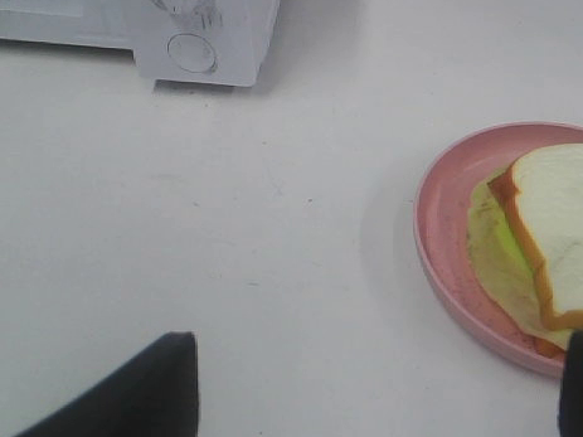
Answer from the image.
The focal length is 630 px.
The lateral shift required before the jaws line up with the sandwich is 12.4 cm to the right.
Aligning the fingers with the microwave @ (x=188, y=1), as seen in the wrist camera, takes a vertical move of 5.3 cm up.
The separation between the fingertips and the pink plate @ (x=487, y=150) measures 37.6 cm.
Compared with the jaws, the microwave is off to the left.
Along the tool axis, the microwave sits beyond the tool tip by 36.0 cm.
